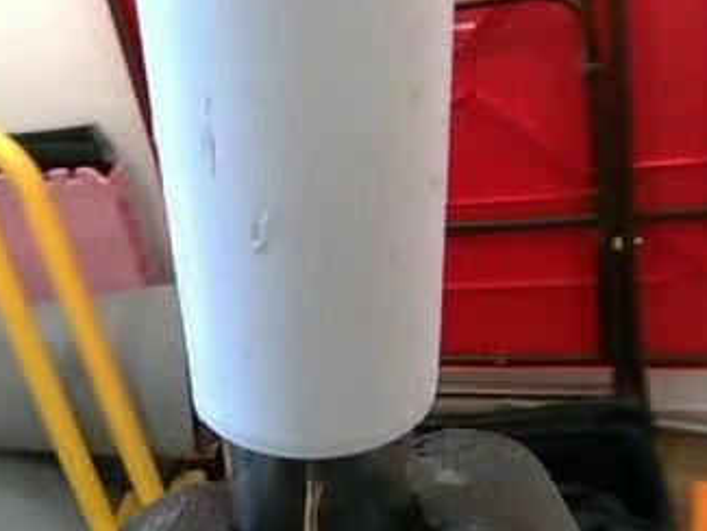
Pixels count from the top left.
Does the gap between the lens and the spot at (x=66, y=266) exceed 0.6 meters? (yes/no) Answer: yes
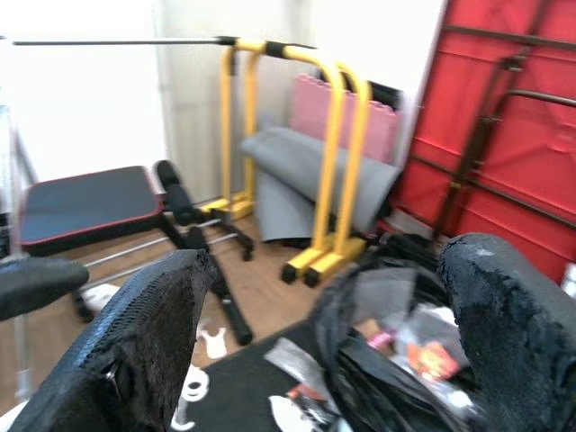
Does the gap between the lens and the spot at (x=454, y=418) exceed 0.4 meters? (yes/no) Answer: yes
